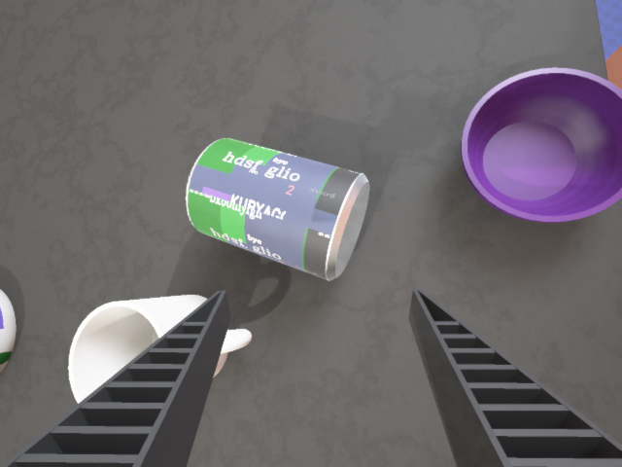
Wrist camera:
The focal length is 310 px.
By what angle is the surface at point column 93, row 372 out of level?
90 deg.
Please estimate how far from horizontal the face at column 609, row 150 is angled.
58 deg.
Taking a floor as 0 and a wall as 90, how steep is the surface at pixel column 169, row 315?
90 deg.
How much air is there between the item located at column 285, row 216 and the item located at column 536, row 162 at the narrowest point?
0.061m.
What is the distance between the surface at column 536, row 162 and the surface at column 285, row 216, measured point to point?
0.179m.
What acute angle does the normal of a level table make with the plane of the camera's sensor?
74 deg.
